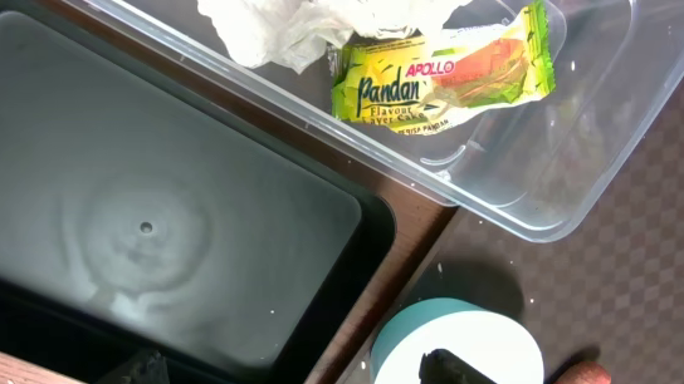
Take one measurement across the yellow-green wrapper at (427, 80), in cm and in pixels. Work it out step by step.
True span ≈ 12.2 cm
Edges: (332, 103), (549, 51)
Span in pixels = √((549 - 332)² + (103 - 51)²) = 223 px
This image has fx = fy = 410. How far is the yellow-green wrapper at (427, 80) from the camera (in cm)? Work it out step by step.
Depth = focal length · true span / span in pixels = 410 · 12.2 / 223 = 22.4 cm
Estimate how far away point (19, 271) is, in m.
0.267
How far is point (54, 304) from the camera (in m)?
0.275
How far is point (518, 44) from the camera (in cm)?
23.3
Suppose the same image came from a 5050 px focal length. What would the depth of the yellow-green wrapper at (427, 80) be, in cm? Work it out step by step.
Depth = focal length · true span / span in pixels = 5050 · 12.2 / 223 = 276.3 cm
